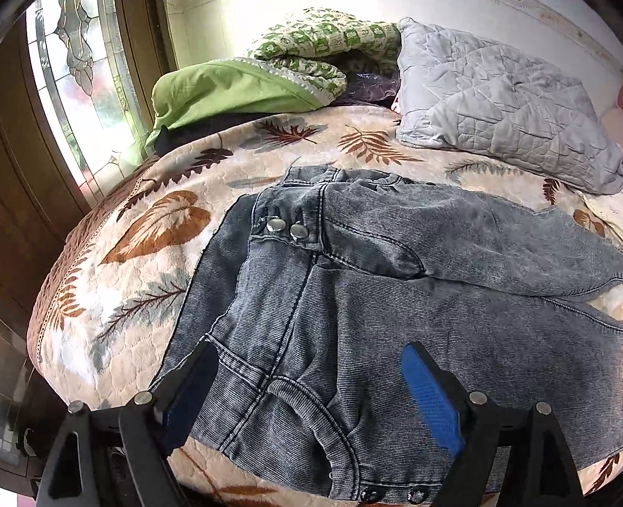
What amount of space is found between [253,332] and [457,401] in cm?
14.2

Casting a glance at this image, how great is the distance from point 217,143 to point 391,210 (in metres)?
0.36

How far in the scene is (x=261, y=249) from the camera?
217mm

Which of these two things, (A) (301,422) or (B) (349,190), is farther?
(B) (349,190)

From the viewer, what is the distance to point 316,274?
198mm

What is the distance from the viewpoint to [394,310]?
183 millimetres

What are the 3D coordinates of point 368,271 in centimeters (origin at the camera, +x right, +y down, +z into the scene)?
(4.7, 1.5, 21.3)

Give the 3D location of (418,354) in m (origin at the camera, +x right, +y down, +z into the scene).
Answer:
(0.044, 0.040, 0.093)

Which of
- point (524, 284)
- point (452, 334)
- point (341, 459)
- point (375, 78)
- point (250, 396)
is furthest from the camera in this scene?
point (375, 78)

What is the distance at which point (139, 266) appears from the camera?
0.25 meters

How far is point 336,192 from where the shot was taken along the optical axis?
230 mm

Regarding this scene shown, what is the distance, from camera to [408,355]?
3.94 inches

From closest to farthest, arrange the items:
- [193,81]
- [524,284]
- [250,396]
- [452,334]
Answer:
[250,396]
[452,334]
[524,284]
[193,81]

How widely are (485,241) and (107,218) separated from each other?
528mm

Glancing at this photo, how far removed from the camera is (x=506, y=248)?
22.9 cm

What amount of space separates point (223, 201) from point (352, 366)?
0.27 metres

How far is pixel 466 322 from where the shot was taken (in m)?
0.18

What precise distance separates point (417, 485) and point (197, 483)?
6.26 inches

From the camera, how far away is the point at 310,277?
7.73 inches

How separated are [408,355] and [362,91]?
0.66m

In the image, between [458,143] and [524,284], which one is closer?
[524,284]

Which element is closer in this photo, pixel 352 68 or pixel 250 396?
pixel 250 396

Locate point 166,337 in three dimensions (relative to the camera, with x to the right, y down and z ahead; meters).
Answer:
(-0.129, 0.072, 0.195)
